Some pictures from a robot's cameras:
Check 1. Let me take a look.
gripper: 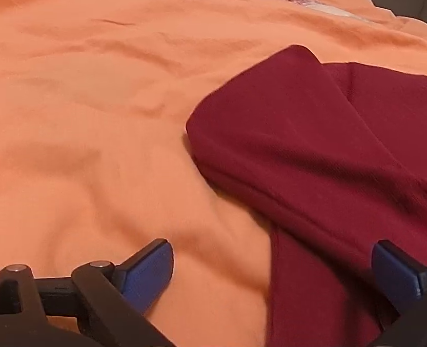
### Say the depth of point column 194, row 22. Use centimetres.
39.4

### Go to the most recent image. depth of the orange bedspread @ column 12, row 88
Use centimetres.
24.8

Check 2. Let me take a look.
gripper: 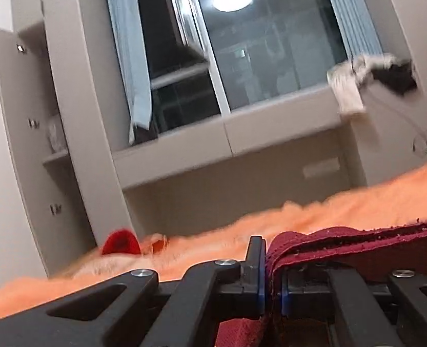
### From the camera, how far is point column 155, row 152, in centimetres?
219.7

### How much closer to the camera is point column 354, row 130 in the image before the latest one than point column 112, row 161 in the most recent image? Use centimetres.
197.5

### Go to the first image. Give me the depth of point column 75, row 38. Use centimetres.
34.2

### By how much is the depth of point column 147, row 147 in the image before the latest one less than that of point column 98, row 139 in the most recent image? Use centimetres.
200.7

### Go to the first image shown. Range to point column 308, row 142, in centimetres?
23.4

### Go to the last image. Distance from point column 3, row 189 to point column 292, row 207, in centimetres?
158.9

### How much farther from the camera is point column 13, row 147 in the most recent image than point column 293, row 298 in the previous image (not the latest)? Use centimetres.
195.7

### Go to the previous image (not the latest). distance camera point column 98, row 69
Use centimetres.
30.3

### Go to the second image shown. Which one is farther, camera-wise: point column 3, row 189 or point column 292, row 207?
point column 3, row 189

